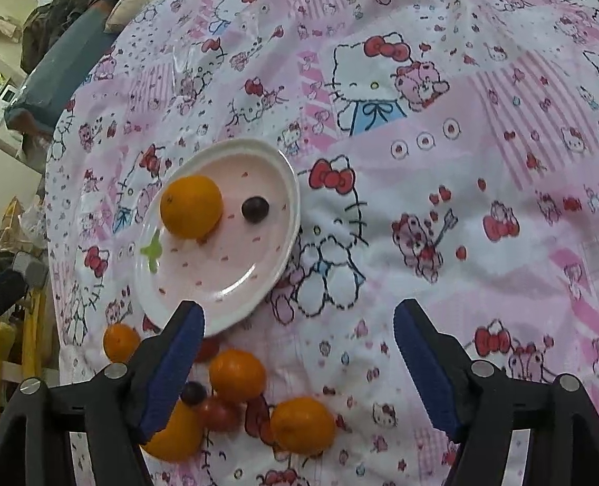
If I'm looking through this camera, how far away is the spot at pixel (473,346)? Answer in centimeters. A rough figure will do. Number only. 17
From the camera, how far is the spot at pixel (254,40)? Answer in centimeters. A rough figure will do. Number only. 39
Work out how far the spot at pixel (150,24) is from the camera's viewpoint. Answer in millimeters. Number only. 518
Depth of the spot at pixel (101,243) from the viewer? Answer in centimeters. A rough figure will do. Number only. 38
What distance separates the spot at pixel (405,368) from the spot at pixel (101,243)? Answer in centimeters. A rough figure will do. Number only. 39
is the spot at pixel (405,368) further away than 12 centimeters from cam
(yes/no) yes
